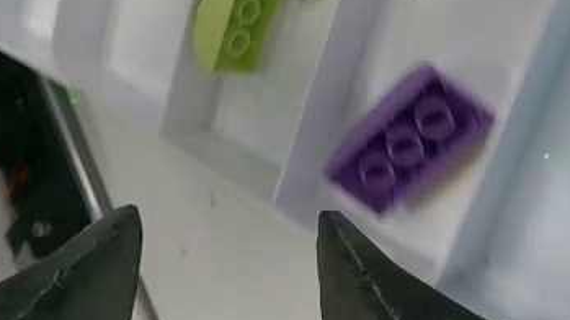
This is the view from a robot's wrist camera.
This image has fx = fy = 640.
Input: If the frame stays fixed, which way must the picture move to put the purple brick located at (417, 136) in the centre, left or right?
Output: Left
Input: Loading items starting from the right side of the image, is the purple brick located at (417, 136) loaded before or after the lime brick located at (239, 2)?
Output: Before
